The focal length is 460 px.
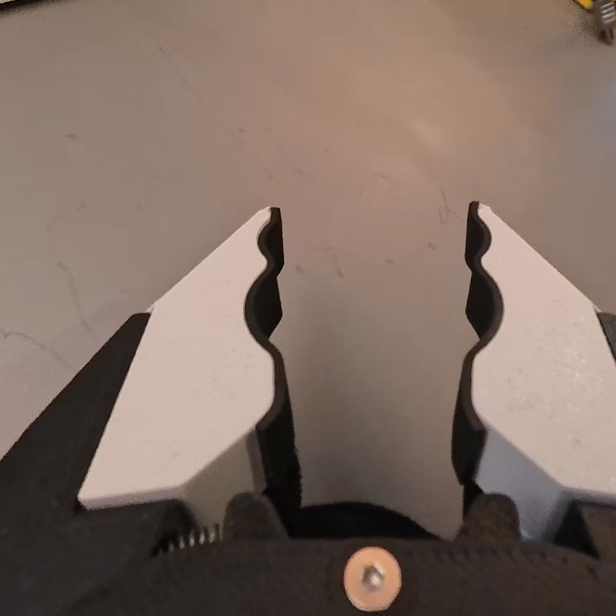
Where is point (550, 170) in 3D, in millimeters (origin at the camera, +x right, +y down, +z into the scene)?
(136, -78, 235)

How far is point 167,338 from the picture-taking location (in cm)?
9.0

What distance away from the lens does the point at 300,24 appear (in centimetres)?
25.1

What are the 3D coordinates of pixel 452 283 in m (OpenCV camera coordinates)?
(0.064, -0.012, 0.197)

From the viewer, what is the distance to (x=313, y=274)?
0.621ft

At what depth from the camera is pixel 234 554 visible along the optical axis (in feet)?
0.185

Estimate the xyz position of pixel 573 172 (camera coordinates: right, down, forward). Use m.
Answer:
(0.152, -0.078, 0.238)

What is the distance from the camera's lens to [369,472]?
16.2 cm

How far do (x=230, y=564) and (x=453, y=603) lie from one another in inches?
0.94

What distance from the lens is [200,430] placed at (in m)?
0.074

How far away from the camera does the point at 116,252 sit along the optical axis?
0.595ft

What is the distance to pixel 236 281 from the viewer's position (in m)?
0.102

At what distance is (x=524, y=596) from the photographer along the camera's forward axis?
4.9 centimetres
